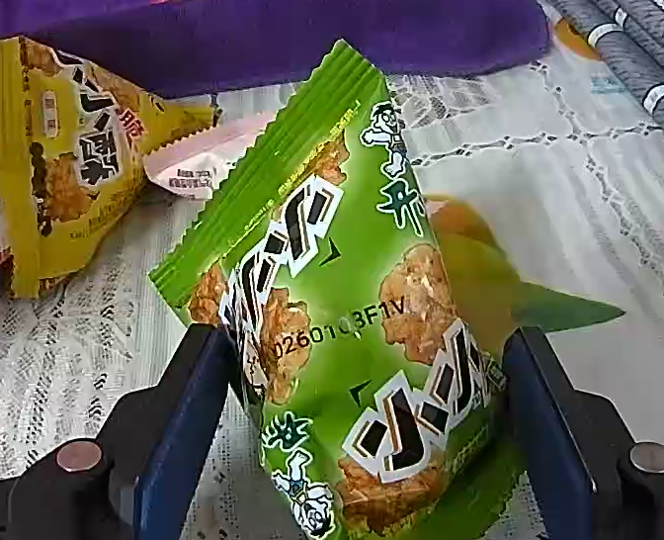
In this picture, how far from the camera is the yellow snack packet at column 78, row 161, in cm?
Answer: Around 15.3 centimetres.
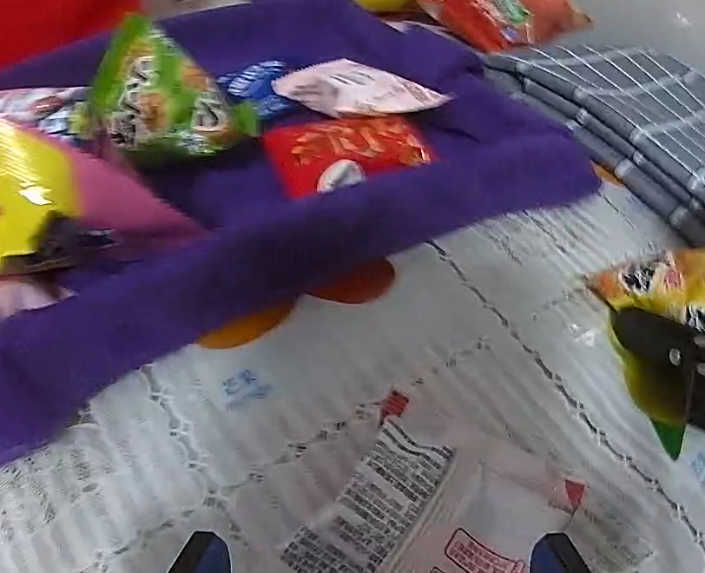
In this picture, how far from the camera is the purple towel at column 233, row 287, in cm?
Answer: Around 16.8 centimetres.
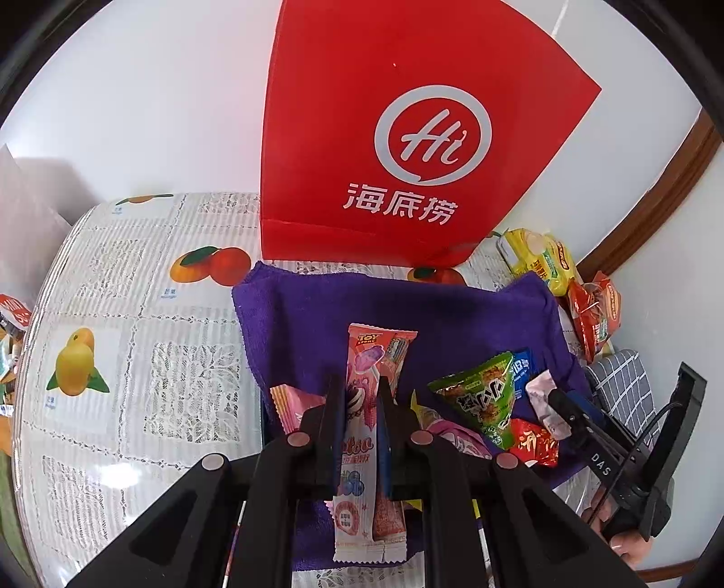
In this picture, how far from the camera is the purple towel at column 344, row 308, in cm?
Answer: Around 22.5 centimetres.
